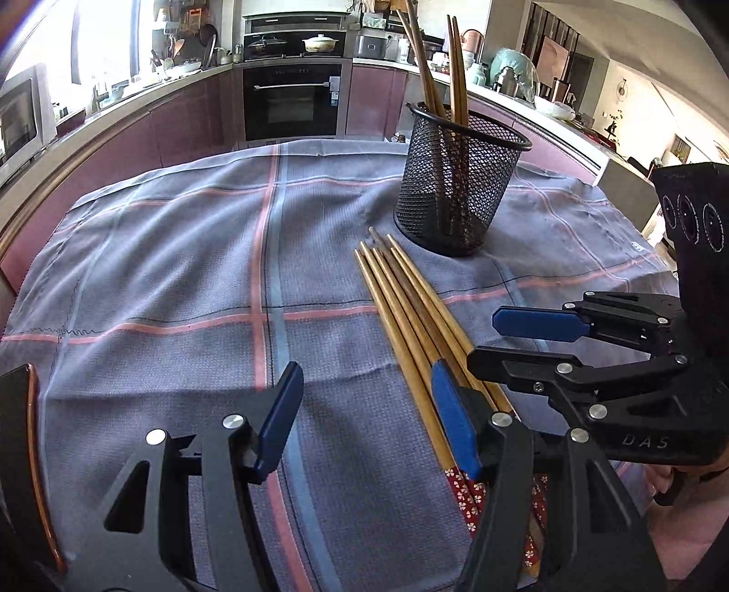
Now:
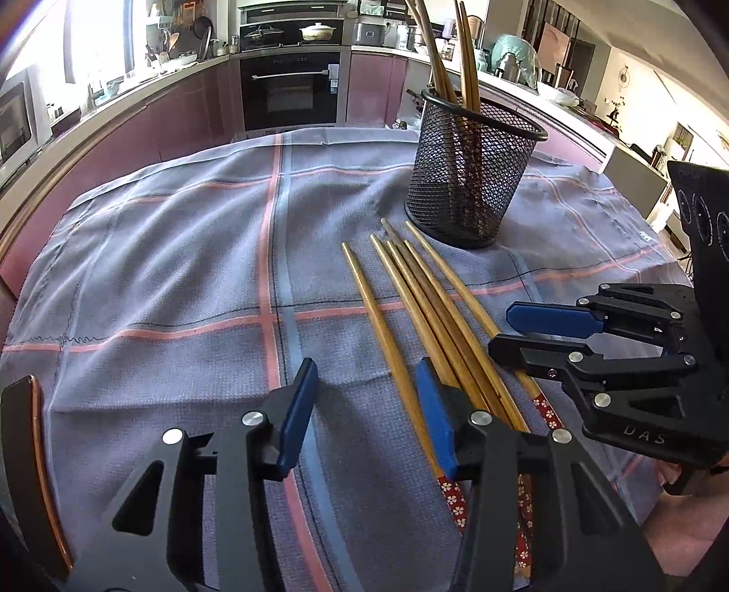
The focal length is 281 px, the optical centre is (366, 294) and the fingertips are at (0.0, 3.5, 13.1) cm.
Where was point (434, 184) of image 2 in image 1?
[421, 194]
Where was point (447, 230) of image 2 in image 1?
[433, 238]
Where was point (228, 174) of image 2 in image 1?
[227, 181]
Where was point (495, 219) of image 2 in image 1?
[481, 228]
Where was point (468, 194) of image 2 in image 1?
[454, 203]
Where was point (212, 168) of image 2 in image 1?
[211, 176]
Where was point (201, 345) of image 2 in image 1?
[194, 340]
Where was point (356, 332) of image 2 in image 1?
[341, 333]
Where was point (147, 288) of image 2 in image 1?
[145, 286]
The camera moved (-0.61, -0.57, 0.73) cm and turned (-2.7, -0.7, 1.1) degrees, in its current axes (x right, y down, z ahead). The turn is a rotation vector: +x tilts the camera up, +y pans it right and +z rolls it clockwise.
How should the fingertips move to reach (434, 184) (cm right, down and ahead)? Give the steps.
Match in image 1: (421, 194)
Lens distortion: too large to triangulate
Depth ≈ 17.6 cm
Right of the camera ≈ 4.6 cm
Down from the camera ≈ -7.4 cm
Offset = (right, down, depth) - fingertips = (4.6, -7.4, 17.6) - (0.0, 3.5, 13.1) = (4.6, -10.9, 4.5) cm
Would closing now pinch that exact spot? no
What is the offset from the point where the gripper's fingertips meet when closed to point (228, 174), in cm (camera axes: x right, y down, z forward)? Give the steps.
Match in image 1: (227, 181)
Lens distortion: too large to triangulate
Depth ≈ 22.3 cm
Right of the camera ≈ -12.9 cm
Down from the camera ≈ -11.3 cm
Offset = (right, down, depth) - fingertips = (-12.9, -11.3, 22.3) - (0.0, 3.5, 13.1) = (-12.9, -14.8, 9.2) cm
Would closing now pinch that exact spot? no
